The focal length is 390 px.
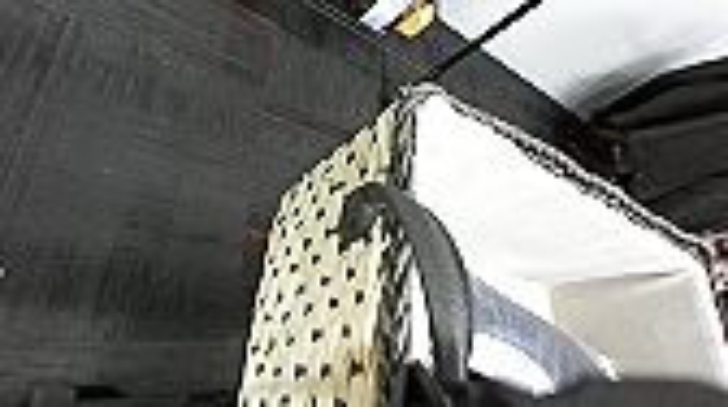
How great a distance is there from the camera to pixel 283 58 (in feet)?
3.60

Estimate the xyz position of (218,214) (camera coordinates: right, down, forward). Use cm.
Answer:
(-31.5, 0.1, 87.2)

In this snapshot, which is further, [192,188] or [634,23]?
[634,23]

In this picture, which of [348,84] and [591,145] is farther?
[591,145]

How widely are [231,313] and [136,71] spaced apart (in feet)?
1.86

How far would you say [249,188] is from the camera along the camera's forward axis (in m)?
0.93

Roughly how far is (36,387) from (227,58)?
0.79 meters

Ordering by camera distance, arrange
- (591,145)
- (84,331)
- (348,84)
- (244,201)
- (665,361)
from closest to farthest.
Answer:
(665,361) < (84,331) < (244,201) < (348,84) < (591,145)

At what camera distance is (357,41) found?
1.31 m

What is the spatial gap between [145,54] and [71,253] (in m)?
0.46

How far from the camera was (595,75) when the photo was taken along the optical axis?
1.74 m

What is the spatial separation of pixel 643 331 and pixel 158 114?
92.0 cm

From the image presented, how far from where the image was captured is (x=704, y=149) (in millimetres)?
1287

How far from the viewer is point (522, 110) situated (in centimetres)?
189.8

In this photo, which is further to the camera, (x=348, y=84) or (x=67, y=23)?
(x=348, y=84)

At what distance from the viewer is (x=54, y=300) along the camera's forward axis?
65.9 cm

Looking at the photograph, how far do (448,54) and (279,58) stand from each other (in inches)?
31.02

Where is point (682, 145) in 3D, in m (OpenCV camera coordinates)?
(1.123, -0.240, 1.340)

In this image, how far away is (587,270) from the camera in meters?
0.41

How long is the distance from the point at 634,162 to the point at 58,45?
1.76m

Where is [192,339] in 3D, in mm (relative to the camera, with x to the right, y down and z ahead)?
(-333, 252, 775)

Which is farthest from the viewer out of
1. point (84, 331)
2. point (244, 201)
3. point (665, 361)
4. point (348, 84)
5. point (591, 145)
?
point (591, 145)

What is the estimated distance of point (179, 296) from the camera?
0.78 m
